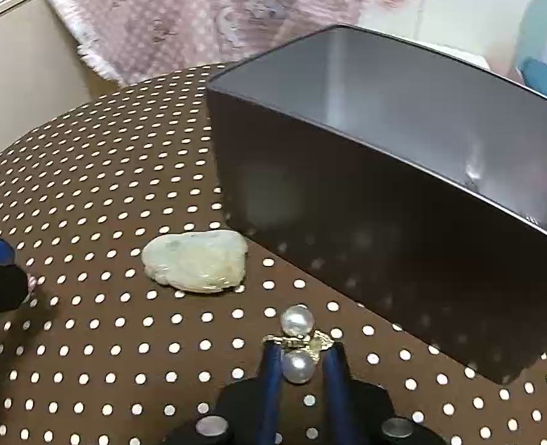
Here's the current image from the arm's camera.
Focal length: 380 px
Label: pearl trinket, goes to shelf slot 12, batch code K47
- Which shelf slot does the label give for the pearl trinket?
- Slot 12
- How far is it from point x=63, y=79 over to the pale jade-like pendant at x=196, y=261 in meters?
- 0.969 metres
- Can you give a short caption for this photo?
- Gripper at a pearl trinket beside an open box
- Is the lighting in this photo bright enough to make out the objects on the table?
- Yes, it's bright enough
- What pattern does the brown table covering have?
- White polka dots
